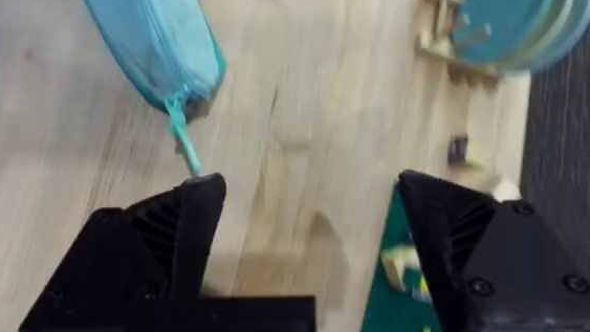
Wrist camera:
Input: How far does point (543, 17) lie from the point of view of this shot? No need to be exact.
Output: The camera is 34 cm from point (543, 17).
Input: how far point (280, 219) from point (504, 131)
No need to be exact.
Output: About 30 cm.
Input: How far from the camera would you say point (288, 266) is? No need to be exact.
Output: It's about 37 cm away.
Input: Looking at this photo, what's the depth of point (504, 131)? No need to be exact.
Output: That's 46 cm.
Input: From where the camera stands, is point (6, 313) or point (349, 8) closer?
Output: Point (6, 313) is nearer.
Input: camera to point (280, 219) distance pls
No need to be exact.
Output: It's roughly 37 cm from the lens.
Input: How long would a straight line from point (6, 313) to point (349, 8) be? No need to be exact.
Output: 42 cm or so.
Input: Find the distance between point (543, 17) and point (341, 215). No need to be exact.
Output: 27 cm
